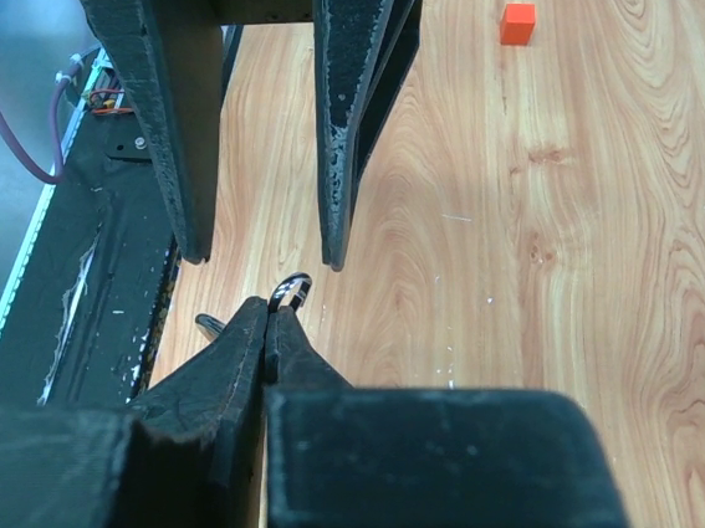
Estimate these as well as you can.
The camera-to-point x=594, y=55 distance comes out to fifty centimetres.
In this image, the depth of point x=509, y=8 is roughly forty-nine centimetres.
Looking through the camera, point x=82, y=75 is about fifty centimetres away.
